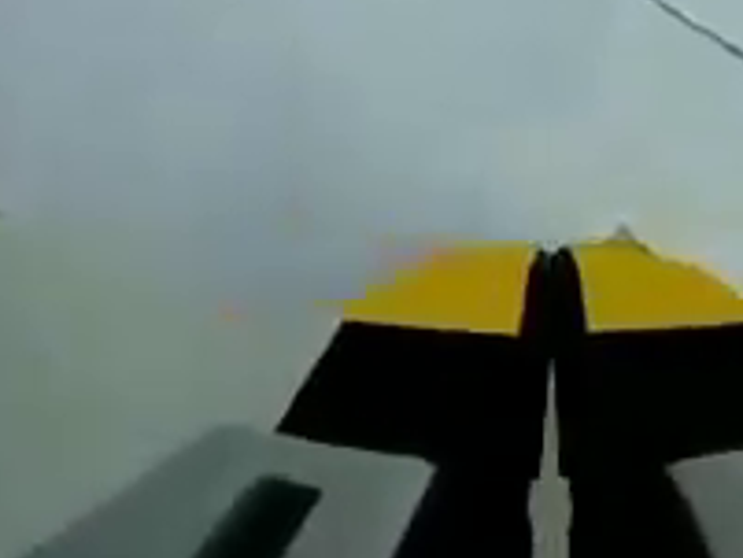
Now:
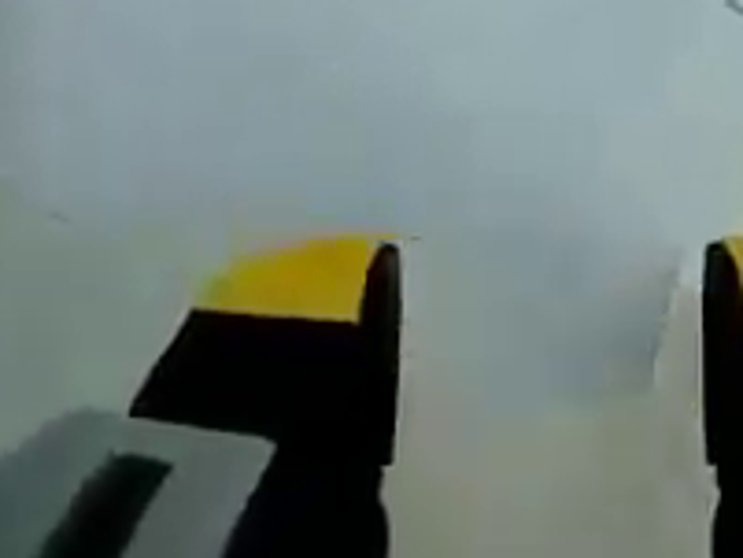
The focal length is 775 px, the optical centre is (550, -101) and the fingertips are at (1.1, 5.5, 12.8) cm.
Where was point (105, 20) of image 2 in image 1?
[17, 11]
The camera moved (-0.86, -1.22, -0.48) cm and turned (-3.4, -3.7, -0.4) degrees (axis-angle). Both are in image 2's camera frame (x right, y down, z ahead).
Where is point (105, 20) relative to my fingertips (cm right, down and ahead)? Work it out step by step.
In image 1: (17, 11)
Lens distortion: too large to triangulate
Depth by eye: about 17.2 cm
Right of the camera: about -11.3 cm
Down from the camera: about 3.1 cm
Offset = (right, down, depth) - fingertips = (-11.3, 3.1, 17.2) - (1.1, 5.5, 12.8) = (-12.4, -2.4, 4.4) cm
Would closing now pinch that exact spot? no
